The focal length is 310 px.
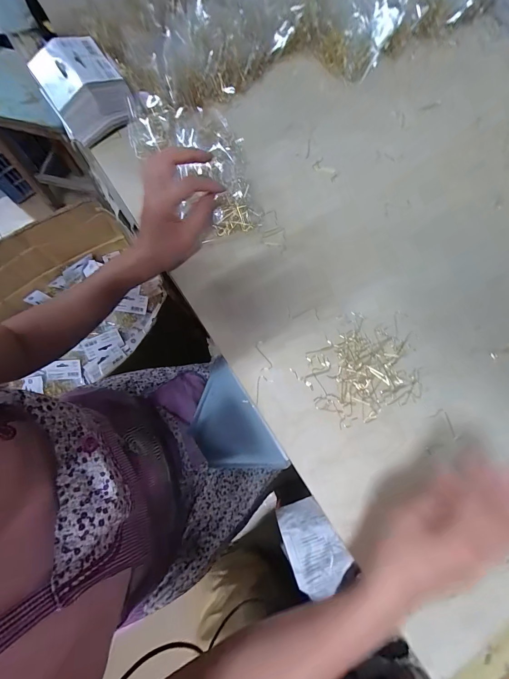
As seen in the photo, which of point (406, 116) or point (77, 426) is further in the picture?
point (406, 116)

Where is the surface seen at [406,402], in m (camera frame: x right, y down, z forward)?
(0.173, 0.072, 0.352)

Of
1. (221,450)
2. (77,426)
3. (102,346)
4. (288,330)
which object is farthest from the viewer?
(102,346)

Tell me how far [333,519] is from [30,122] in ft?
3.781

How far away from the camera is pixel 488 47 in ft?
1.728

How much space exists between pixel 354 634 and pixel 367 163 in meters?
0.534

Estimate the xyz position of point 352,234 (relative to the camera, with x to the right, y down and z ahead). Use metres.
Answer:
(0.133, -0.142, 0.415)

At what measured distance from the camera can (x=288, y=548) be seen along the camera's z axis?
551mm

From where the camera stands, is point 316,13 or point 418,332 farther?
point 316,13

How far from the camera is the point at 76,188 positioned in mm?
1121

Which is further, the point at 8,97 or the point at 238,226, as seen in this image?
the point at 8,97

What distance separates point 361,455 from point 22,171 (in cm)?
144.4

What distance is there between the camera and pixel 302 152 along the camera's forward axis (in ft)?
1.466

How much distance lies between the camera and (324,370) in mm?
361

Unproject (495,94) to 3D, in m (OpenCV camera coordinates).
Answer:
(0.377, -0.383, 0.481)

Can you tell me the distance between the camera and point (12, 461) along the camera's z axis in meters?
0.246

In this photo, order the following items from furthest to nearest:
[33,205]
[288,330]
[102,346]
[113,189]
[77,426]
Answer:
[33,205]
[102,346]
[113,189]
[288,330]
[77,426]

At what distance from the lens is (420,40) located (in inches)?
19.70

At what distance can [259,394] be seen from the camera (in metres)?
0.357

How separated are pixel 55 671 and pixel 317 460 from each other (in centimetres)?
25.6

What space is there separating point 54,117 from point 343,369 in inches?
38.26

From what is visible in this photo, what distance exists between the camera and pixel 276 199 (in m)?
0.428

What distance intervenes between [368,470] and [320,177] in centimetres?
38.7
